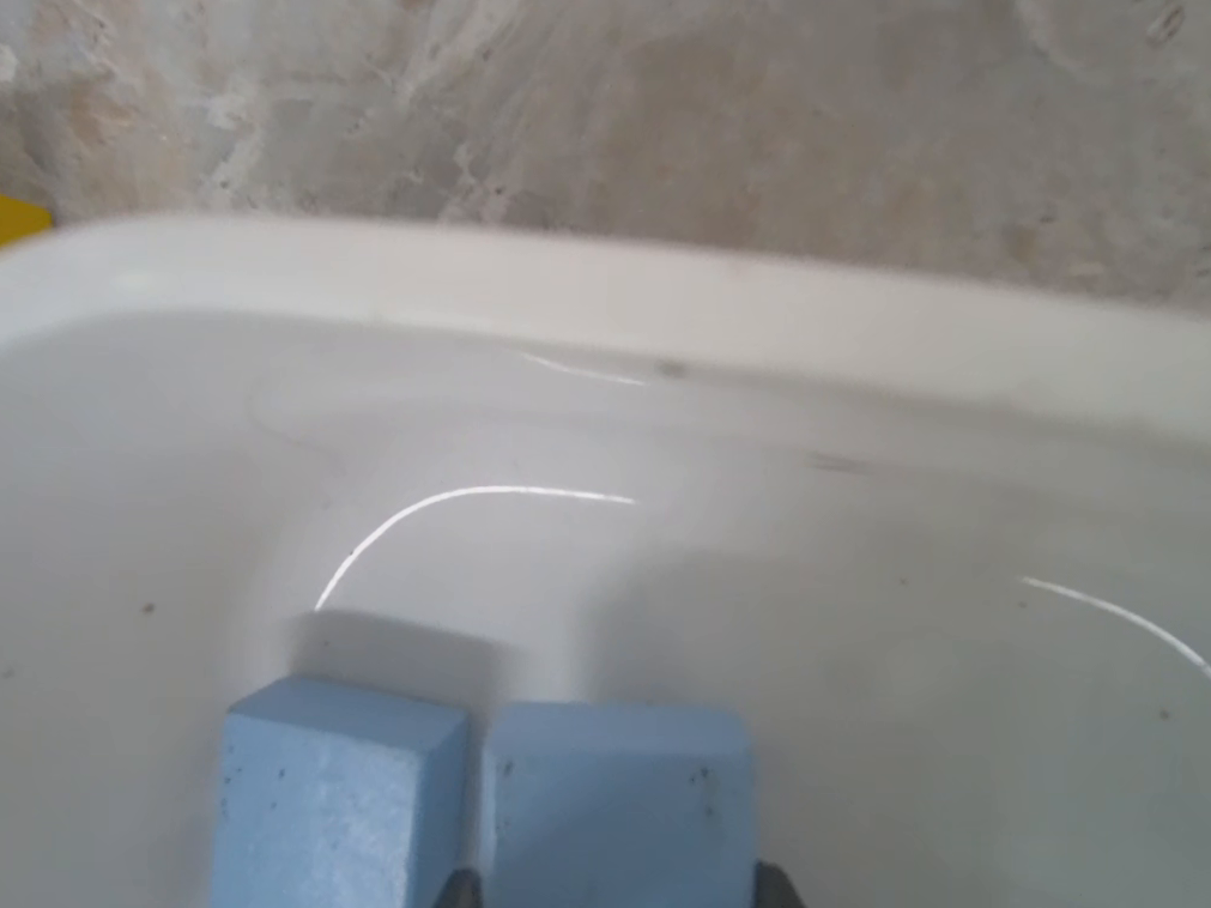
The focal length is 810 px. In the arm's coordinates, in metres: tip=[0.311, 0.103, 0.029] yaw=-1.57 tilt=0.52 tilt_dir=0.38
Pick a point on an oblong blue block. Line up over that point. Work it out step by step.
Oblong blue block: pixel (615, 778)
Spot straight below the gripper: (616, 904)
Offset right in the picture ≈ 0.002 m
Offset up in the picture ≈ 0.018 m
Picture right, in the arm's axes = (cos(yaw), sin(yaw)) = (cos(-1.57), sin(-1.57)) = (0.001, -1.000)
Picture up, in the arm's axes = (-sin(yaw), cos(yaw)) = (1.000, 0.001)
Move = offset right * picture right + offset up * picture up = 0.002 * (0.001, -1.000) + 0.018 * (1.000, 0.001) = (0.018, -0.002) m
New position = tip + move = (0.311, 0.103) + (0.018, -0.002) = (0.329, 0.101) m
Length of the move = sqrt(0.018^2 + (-0.002)^2) = 0.018 m
Lined up before moving (within 0.02 m)? 0.018 < 0.02, so yes
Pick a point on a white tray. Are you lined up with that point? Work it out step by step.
White tray: pixel (615, 280)
Spot straight below the gripper: (616, 904)
Offset right in the picture ≈ 0.011 m
Offset up in the picture ≈ 0.058 m
Picture right, in the arm's axes = (cos(yaw), sin(yaw)) = (cos(-1.57), sin(-1.57)) = (0.001, -1.000)
Picture up, in the arm's axes = (-sin(yaw), cos(yaw)) = (1.000, 0.001)
Move = offset right * picture right + offset up * picture up = 0.011 * (0.001, -1.000) + 0.058 * (1.000, 0.001) = (0.058, -0.011) m
New position = tip + move = (0.311, 0.103) + (0.058, -0.011) = (0.369, 0.092) m
Length of the move = sqrt(0.058^2 + (-0.011)^2) = 0.059 m
Lined up (within 0.02 m)? 0.059 >= 0.02, so no
